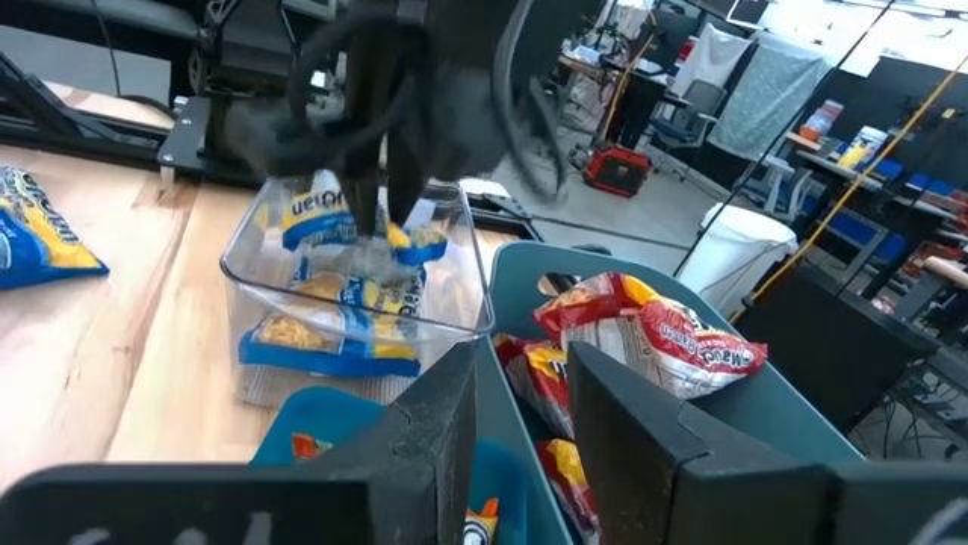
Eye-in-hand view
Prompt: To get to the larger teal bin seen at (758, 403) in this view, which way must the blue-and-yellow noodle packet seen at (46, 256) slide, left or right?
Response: right

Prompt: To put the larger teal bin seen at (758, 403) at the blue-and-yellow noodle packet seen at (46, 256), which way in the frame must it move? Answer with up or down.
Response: up

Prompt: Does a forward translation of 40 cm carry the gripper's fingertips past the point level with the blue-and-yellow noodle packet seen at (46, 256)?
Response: yes

